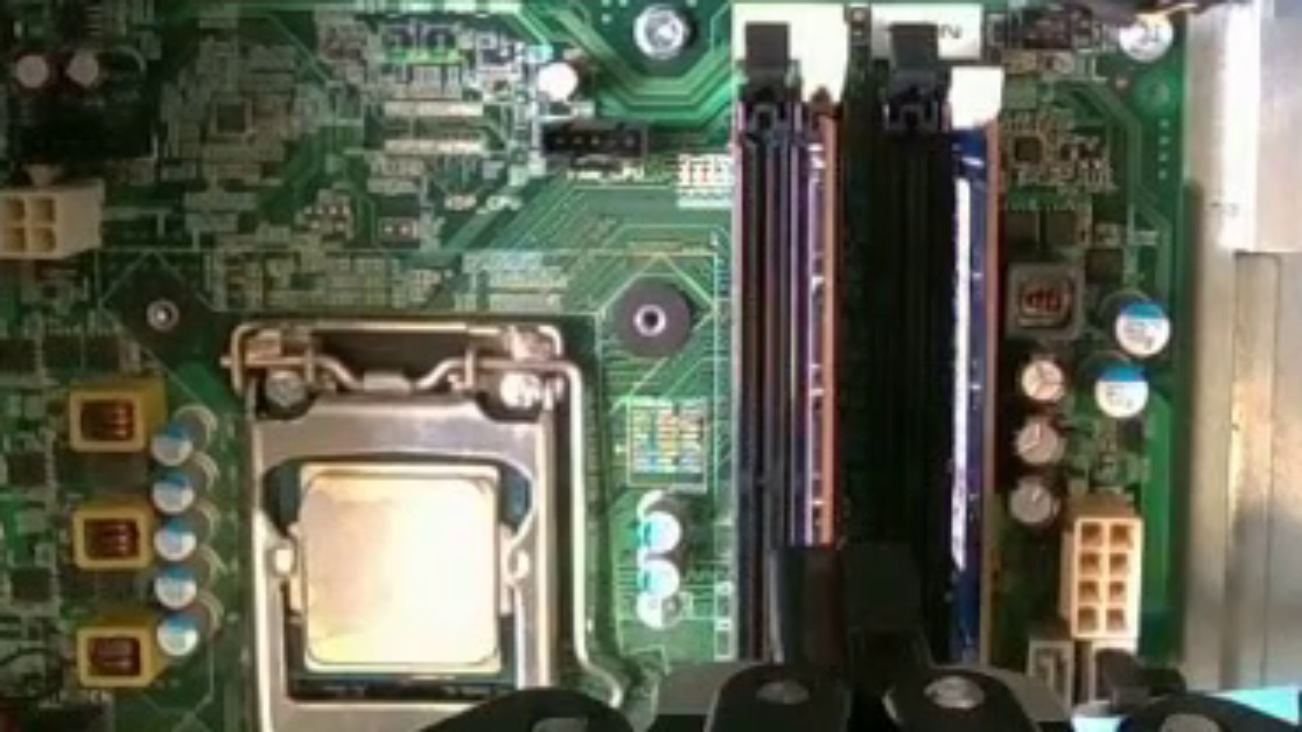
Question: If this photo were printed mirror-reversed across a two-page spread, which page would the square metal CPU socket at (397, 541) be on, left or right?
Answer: right

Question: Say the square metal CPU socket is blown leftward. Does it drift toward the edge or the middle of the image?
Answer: the edge

